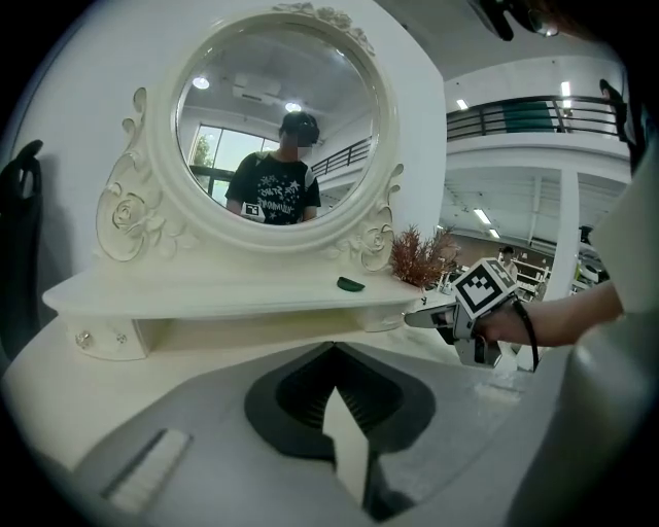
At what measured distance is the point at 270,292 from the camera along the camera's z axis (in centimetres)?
23.3

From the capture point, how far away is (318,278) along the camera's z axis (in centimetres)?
32.8

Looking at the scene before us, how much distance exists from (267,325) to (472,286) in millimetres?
363

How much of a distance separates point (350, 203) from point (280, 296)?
242 millimetres

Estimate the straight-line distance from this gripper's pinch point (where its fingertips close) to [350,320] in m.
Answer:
0.27

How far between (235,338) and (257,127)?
0.40m

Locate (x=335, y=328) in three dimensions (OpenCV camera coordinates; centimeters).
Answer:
(0.9, 13.8, 32.1)

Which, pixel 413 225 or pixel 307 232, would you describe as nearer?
pixel 307 232

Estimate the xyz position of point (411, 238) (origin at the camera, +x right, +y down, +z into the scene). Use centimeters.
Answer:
(23.7, -7.9, 42.6)

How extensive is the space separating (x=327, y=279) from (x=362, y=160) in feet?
1.04

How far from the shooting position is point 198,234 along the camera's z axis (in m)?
0.21

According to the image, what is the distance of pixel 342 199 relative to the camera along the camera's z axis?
338 mm

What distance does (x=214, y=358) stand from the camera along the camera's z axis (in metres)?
0.18

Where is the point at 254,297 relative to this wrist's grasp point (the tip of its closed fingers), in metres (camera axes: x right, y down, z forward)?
(-0.117, -0.006, 0.099)

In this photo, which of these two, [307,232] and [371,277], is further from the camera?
[371,277]

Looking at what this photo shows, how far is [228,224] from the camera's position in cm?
22.8

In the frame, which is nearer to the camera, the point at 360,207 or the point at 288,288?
the point at 288,288

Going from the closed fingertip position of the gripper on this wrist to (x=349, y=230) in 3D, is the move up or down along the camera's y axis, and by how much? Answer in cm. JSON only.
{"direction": "up", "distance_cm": 13.3}

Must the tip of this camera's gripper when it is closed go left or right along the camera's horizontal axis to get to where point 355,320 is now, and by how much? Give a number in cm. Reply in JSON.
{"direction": "right", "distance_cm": 5.0}

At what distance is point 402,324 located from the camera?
35.7 centimetres

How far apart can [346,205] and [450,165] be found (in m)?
2.87

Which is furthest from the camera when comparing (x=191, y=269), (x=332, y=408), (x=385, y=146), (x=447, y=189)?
(x=447, y=189)

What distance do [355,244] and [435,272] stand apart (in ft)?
0.85

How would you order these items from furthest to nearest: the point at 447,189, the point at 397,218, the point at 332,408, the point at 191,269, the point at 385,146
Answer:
the point at 447,189
the point at 397,218
the point at 385,146
the point at 191,269
the point at 332,408

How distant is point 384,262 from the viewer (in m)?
0.43

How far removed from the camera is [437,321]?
23.9 cm

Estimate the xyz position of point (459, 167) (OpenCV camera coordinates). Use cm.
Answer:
(199.4, -151.7, 175.8)
